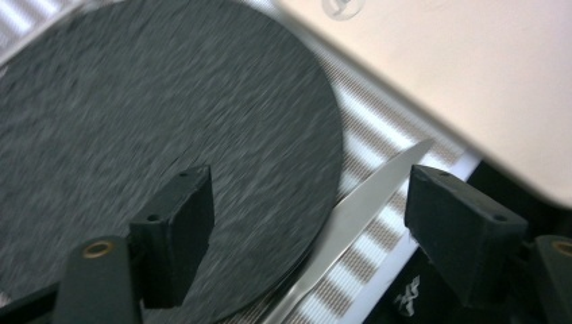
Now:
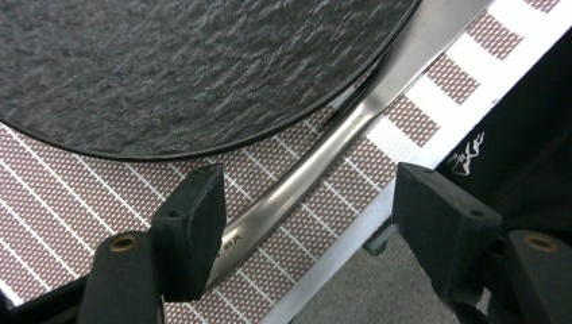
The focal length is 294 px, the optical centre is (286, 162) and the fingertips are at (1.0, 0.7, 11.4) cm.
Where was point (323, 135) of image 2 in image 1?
[266, 310]
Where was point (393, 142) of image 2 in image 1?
[319, 316]
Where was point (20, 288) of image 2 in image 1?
out of view
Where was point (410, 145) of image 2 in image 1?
[333, 316]
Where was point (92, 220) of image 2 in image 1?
out of view
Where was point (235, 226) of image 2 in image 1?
out of view
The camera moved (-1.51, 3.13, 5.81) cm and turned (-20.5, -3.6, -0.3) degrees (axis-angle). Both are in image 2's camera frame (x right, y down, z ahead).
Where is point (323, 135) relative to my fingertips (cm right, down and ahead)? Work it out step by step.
Same point in image 1: (266, 310)
Lens distortion: small
With the camera's turn undone = (266, 310) rotated by (20.5, 3.6, 0.3) degrees = (285, 194)
Shift in y = 194 - 135 = 59 px
Pixels from centre = 194 - 162 = 32 px
Depth = (focal length · move down - pixels from centre · move ahead) / shift = (294 · 3.13 - 32 · 5.81) / 59 = (920.22 - 185.92) / 59 = 734.3 / 59 = 12.4 cm
Right of the camera = (x - centre x) · depth / focal length = (323 - 286) · 12.4 / 294 = 1.6 cm
Down from the camera = (y - centre y) · depth / focal length = (135 - 162) · 12.4 / 294 = -1.1 cm
From the fingertips = (right, down, depth) - fingertips = (1.6, -1.1, 12.4) - (1.0, 0.7, 11.4) = (0.6, -1.8, 1.0) cm
If I closed now, would that point be between the fingertips? no
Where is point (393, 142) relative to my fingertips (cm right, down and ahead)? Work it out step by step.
Same point in image 1: (319, 316)
Lens distortion: small
With the camera's turn undone = (319, 316) rotated by (20.5, 3.6, 0.3) degrees = (333, 200)
Shift in x = 333 - 393 = -60 px
Pixels from centre = 333 - 286 = 47 px
Depth = (focal length · move right - pixels from centre · move ahead) / shift = (294 · (-1.51) - 47 · 5.81) / (-60) = (-443.94 - 273.07) / (-60) = -717.01 / (-60) = 12.0 cm
Right of the camera = (x - centre x) · depth / focal length = (393 - 286) · 12.0 / 294 = 4.4 cm
Down from the camera = (y - centre y) · depth / focal length = (142 - 162) · 12.0 / 294 = -0.8 cm
From the fingertips = (right, down, depth) - fingertips = (4.4, -0.8, 12.0) - (1.0, 0.7, 11.4) = (3.4, -1.5, 0.6) cm
If I closed now, would that point be between the fingertips? maybe
